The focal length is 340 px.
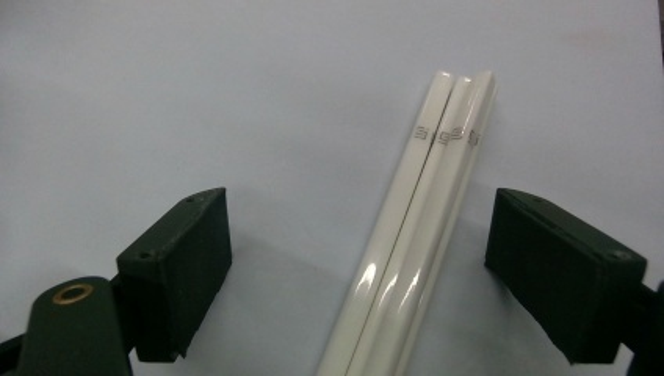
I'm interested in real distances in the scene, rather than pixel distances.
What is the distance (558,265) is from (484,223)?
0.043 meters

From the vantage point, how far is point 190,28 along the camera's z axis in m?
0.151

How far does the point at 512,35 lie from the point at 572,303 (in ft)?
0.424

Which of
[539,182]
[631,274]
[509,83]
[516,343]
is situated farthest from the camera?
[509,83]

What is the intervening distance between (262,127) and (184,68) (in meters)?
0.046

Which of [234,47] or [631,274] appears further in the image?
[234,47]

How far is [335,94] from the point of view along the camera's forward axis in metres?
0.132

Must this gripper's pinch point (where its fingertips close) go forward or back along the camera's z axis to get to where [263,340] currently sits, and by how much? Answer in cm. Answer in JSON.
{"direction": "back", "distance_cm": 2.0}

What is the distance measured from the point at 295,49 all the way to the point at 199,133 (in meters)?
0.055

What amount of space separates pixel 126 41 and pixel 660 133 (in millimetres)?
216

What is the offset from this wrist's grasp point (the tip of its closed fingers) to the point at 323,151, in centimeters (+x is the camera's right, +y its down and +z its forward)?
(-1.1, -1.9, 0.8)

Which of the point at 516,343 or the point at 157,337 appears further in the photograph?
the point at 516,343

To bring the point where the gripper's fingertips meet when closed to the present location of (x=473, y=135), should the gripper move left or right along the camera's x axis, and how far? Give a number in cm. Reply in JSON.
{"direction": "right", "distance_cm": 3.7}

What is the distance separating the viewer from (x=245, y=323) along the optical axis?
0.094 metres

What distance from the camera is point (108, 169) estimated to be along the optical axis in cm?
11.6

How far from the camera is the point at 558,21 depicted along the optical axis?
0.155 metres

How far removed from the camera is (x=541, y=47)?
0.480 ft

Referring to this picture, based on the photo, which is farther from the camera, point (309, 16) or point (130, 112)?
point (309, 16)

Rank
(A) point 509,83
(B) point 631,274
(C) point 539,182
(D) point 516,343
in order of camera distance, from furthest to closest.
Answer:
(A) point 509,83
(C) point 539,182
(D) point 516,343
(B) point 631,274

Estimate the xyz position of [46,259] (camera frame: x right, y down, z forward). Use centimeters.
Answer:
(-8.6, 2.2, 10.2)

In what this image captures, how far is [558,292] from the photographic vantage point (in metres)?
0.066

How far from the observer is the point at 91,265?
101 millimetres

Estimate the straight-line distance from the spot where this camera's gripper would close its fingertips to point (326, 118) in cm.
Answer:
3.7

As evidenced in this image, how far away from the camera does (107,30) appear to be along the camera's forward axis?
151mm

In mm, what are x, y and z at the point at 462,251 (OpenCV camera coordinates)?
(40, 19, 104)

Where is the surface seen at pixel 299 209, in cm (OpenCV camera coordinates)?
(-1.0, 0.7, 11.0)

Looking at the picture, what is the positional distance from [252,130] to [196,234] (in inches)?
2.41
